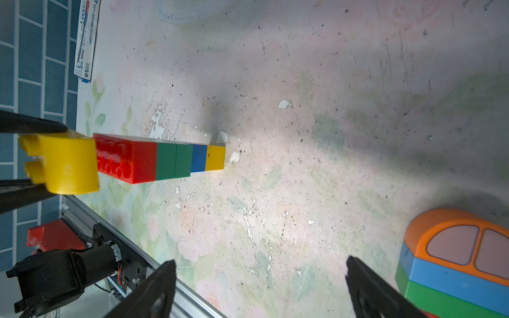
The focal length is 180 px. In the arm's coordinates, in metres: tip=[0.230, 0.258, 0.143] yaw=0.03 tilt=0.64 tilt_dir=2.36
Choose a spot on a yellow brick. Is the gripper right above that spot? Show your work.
Yellow brick: at (66, 162)
Spot straight below the gripper: (309, 209)
Error right in the image ~ -0.107 m
Error up in the image ~ 0.051 m
Image right, in the arm's axes = (cos(yaw), sin(yaw)) = (cos(0.03), sin(0.03)) = (1.000, 0.030)
Image up, in the arm's axes = (-sin(yaw), cos(yaw)) = (-0.030, 1.000)
Move = error right * image right + error up * image up = -0.107 * (1.000, 0.030) + 0.051 * (-0.030, 1.000) = (-0.109, 0.048) m
Target = tip + move = (0.230, 0.258) + (-0.109, 0.048) = (0.121, 0.306) m
Length of the move = sqrt((-0.109)**2 + 0.048**2) = 0.119 m
Lined up (within 0.02 m)? 0.119 >= 0.02, so no
